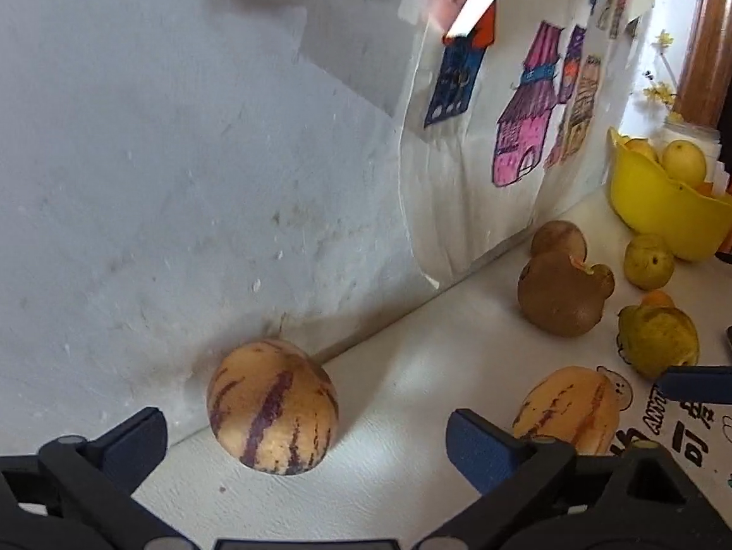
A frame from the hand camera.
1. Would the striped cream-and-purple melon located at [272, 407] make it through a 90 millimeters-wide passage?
Yes
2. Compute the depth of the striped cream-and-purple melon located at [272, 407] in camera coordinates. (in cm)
It's about 15.5 centimeters away.
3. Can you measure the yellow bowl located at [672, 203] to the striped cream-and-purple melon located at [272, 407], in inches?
roughly 19.3 inches
